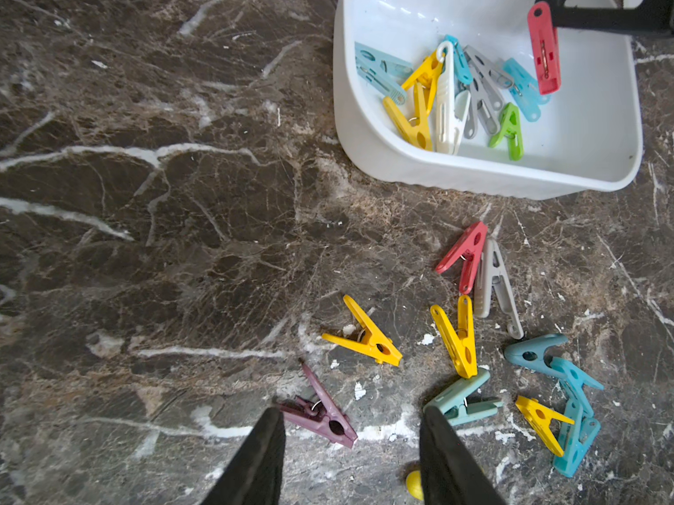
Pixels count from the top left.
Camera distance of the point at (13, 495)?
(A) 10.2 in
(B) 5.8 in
B
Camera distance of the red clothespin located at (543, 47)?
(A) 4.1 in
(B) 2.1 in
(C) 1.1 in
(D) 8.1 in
D
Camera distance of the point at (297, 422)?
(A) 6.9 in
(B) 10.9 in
A
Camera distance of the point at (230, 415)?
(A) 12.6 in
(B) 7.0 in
B
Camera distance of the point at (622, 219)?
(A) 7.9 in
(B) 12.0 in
B
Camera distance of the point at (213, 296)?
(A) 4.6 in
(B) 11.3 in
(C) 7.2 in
C
